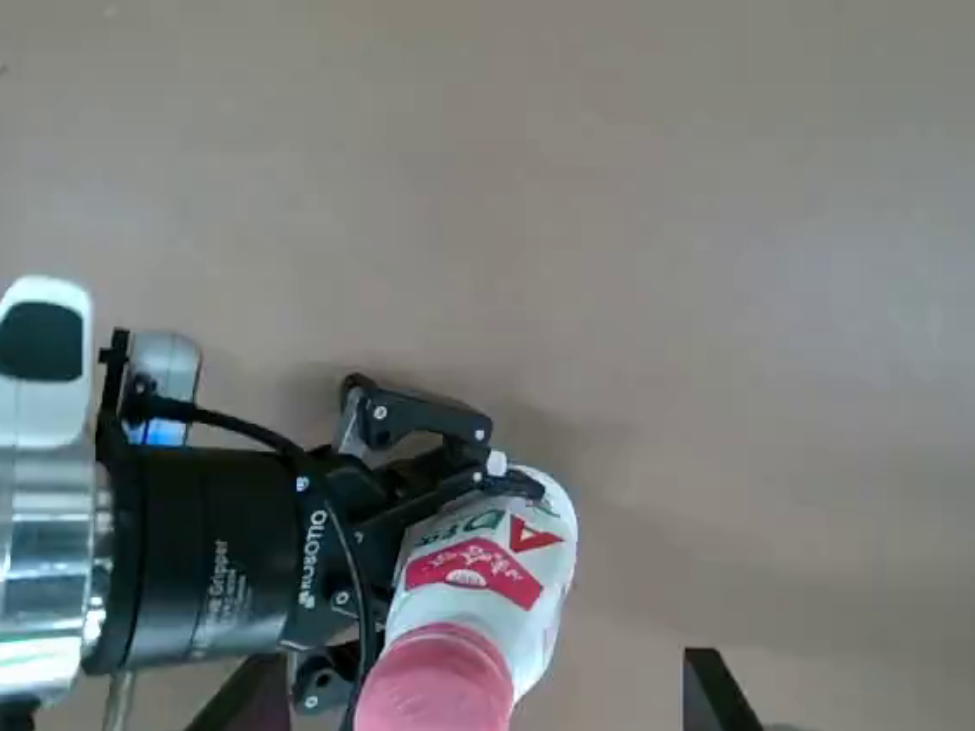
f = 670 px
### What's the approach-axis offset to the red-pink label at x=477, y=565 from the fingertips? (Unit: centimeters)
7.8 centimeters.

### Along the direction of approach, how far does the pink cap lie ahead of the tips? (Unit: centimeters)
2.1 centimeters.

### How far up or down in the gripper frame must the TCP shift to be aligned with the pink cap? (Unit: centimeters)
2.4 centimeters down.

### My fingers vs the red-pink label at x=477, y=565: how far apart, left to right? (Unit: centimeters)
0.9 centimeters to the left.

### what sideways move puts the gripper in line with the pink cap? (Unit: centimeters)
1.7 centimeters to the left.

